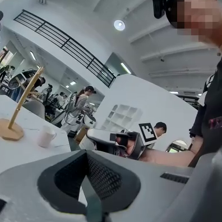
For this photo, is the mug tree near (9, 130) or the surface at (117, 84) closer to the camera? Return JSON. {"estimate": "mug tree near (9, 130)"}
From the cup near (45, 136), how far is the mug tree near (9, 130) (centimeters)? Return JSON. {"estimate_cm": 18.3}
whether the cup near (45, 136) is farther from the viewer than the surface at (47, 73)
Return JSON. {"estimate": false}
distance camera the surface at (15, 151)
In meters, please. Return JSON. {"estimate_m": 0.168}
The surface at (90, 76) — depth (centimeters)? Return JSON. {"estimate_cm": 368.6}
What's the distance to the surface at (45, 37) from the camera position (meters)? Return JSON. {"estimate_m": 2.150}
